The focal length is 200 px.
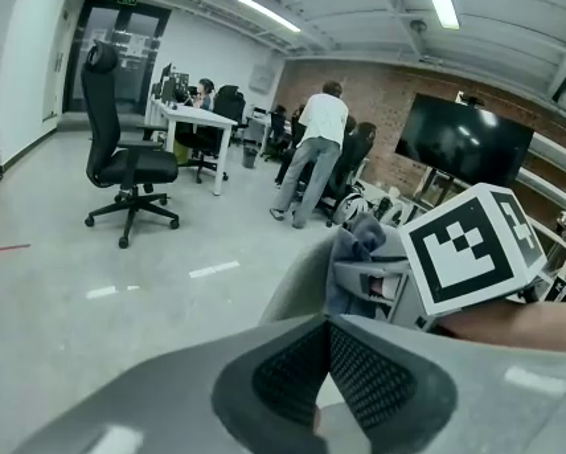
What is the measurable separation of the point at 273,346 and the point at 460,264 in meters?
0.113

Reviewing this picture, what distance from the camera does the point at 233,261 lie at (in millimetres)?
1293

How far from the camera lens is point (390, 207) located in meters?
2.512

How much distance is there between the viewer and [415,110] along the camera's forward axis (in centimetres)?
152.1

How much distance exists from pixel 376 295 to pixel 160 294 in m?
1.082

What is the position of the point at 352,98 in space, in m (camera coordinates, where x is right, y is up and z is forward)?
(1.184, 2.352, 3.062)

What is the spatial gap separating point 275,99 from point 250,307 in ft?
17.082

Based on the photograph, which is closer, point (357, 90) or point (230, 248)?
point (230, 248)

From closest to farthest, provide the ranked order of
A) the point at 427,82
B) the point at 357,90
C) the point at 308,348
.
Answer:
1. the point at 308,348
2. the point at 427,82
3. the point at 357,90

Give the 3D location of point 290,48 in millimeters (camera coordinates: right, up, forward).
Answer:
(-18, 4214, 3761)

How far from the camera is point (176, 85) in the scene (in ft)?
6.830

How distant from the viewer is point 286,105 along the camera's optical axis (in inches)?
172.27

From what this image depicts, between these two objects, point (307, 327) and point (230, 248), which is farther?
point (230, 248)

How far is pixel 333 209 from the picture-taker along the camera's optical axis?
2.249m

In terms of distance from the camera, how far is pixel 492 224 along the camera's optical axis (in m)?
0.073

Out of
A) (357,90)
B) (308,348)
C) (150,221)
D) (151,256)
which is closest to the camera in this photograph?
(308,348)

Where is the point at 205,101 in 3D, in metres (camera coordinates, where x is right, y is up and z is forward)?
(-1.203, 1.812, 2.627)

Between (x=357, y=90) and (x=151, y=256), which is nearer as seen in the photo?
(x=151, y=256)

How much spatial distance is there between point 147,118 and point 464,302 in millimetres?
4239

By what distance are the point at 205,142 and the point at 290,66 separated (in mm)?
3728

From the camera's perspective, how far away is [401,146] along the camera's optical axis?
1.734 meters

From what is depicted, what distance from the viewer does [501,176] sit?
99.7 centimetres

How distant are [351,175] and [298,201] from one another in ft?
2.422
